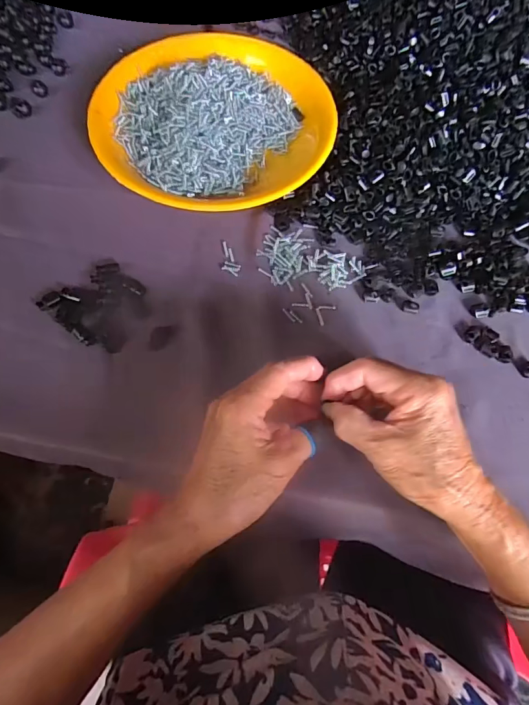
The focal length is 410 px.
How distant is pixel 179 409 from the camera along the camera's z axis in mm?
341

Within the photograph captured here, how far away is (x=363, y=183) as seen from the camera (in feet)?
1.332

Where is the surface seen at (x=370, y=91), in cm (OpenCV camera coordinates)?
(11.3, -27.9, 44.1)

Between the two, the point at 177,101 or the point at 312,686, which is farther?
the point at 177,101

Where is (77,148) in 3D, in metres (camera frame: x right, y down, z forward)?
(-0.201, -0.219, 0.443)

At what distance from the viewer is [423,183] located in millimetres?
411

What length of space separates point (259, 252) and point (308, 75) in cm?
22.1

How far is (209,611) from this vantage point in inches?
17.08

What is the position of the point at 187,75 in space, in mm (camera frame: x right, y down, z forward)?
(-79, -282, 420)

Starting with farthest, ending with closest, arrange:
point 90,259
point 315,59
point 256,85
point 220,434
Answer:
point 315,59
point 256,85
point 90,259
point 220,434

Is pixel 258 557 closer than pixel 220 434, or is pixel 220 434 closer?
pixel 220 434

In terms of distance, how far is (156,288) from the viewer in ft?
1.243

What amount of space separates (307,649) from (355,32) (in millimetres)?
623

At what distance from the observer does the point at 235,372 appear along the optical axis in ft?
1.146

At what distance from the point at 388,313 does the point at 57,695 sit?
0.356 metres

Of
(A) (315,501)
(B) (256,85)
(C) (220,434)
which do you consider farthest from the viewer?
(B) (256,85)

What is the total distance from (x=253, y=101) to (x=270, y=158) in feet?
0.192

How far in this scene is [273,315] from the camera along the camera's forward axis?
0.373 m

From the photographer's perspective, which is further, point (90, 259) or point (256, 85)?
point (256, 85)

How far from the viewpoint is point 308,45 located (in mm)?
502

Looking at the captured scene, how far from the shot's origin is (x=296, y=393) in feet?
1.011

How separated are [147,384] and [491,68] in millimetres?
480

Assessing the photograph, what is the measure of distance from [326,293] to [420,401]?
0.516 feet
